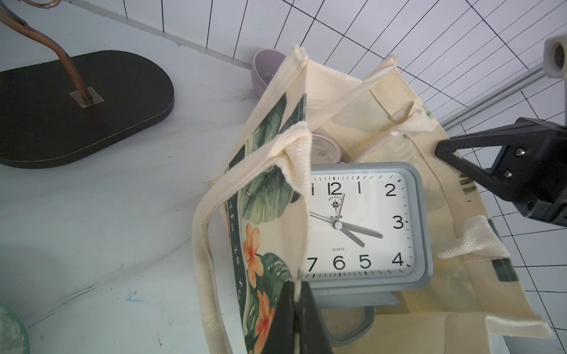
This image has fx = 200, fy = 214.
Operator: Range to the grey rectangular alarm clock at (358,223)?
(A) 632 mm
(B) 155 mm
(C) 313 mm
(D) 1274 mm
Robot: B
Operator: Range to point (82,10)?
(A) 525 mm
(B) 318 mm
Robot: B
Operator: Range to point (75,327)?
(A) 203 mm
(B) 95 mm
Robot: A
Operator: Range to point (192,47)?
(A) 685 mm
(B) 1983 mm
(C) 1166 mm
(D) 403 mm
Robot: D
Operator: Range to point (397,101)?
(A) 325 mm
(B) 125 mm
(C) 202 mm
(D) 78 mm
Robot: C
